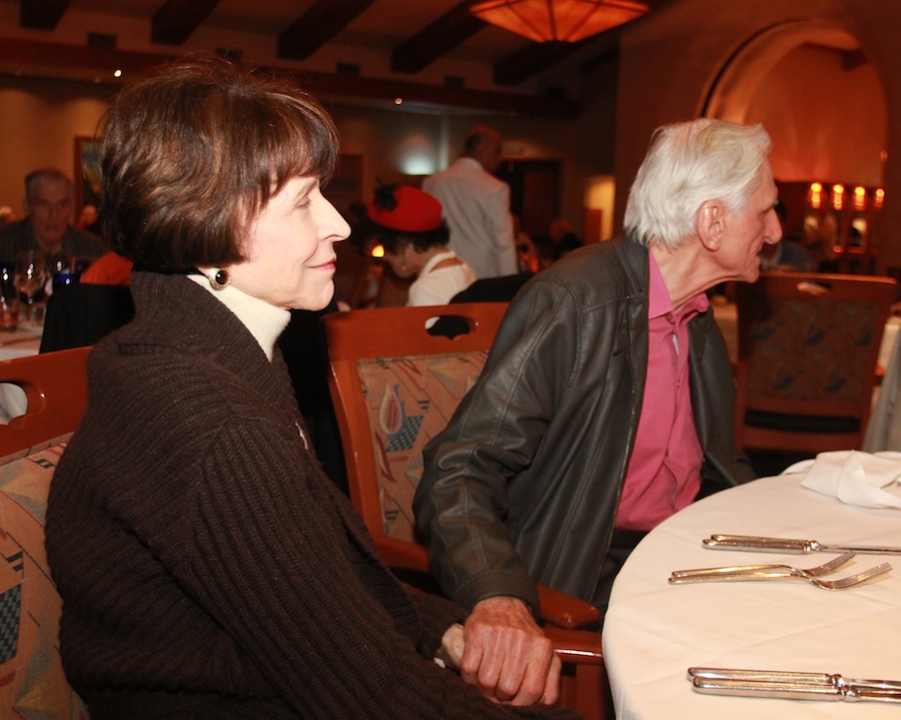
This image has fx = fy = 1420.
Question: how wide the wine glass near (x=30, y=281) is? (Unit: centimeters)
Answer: 8.4 centimeters.

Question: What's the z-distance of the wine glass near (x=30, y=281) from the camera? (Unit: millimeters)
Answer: 3989 millimeters.

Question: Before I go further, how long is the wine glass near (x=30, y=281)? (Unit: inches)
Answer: 7.7 inches.

